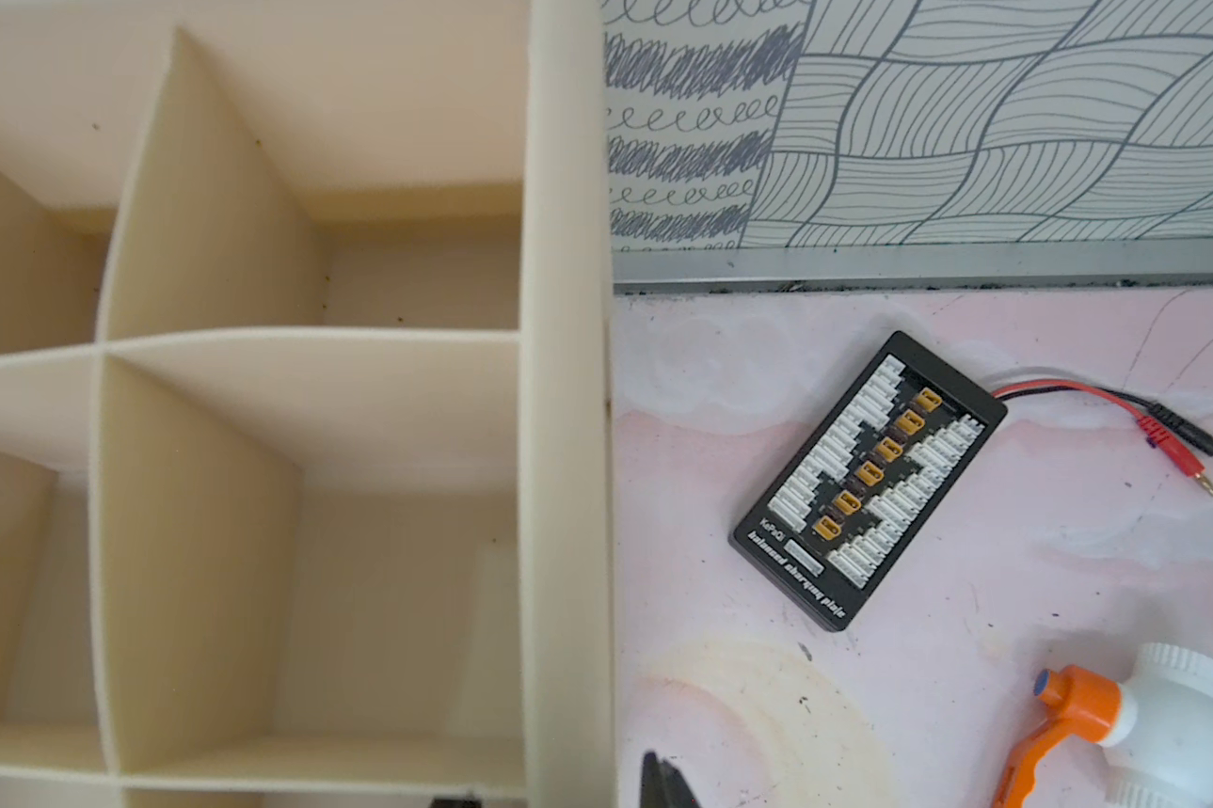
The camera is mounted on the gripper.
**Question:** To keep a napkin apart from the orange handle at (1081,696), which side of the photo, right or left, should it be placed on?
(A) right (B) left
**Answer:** B

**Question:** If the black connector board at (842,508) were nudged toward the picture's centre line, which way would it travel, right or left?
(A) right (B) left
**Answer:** B

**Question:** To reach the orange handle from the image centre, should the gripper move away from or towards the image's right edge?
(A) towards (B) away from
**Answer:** A

